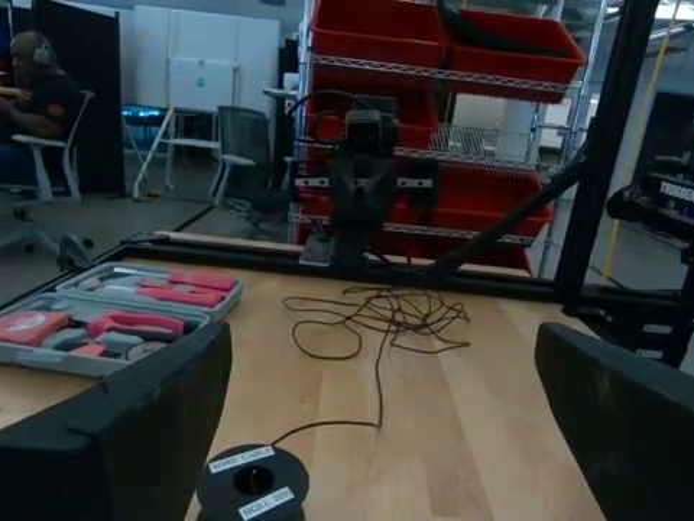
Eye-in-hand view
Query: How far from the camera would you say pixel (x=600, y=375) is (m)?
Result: Approximately 0.09 meters
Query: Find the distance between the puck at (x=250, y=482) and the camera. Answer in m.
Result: Approximately 0.29 meters
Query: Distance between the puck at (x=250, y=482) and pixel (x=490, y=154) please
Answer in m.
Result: Approximately 2.24 meters
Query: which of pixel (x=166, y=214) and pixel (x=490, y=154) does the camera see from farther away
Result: Pixel (x=166, y=214)
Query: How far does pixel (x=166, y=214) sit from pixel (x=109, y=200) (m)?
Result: Approximately 0.66 meters
